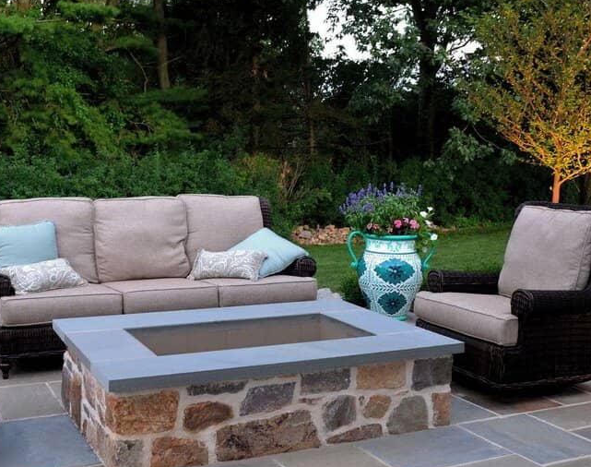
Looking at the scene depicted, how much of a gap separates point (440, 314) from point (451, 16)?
9.28 m

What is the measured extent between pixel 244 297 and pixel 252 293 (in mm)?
57

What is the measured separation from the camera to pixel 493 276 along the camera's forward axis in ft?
17.5

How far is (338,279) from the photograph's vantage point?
8.49 m

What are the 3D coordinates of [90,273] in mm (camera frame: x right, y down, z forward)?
(-1401, 275, 5702)

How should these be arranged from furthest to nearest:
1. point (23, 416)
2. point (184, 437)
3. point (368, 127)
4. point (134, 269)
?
point (368, 127), point (134, 269), point (23, 416), point (184, 437)

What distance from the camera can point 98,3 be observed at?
12.1m

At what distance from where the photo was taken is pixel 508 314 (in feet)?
14.9

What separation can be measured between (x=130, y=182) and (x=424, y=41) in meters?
5.83

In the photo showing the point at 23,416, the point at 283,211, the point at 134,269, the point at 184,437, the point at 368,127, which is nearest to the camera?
the point at 184,437

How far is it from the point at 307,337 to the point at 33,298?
5.64ft

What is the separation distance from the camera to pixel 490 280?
5316 millimetres

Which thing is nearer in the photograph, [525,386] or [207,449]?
[207,449]

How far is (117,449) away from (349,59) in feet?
38.8

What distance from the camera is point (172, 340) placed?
4.25 m

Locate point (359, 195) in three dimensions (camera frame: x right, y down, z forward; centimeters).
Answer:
(52, -31, 684)

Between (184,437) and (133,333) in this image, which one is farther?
(133,333)

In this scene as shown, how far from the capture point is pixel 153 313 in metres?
4.70

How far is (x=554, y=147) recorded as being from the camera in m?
9.84

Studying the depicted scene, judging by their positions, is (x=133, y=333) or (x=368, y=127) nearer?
(x=133, y=333)

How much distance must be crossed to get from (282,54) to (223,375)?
10864 millimetres

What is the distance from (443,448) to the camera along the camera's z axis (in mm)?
3847

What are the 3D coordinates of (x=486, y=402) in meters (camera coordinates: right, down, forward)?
(1.03, 0.91, 4.56)
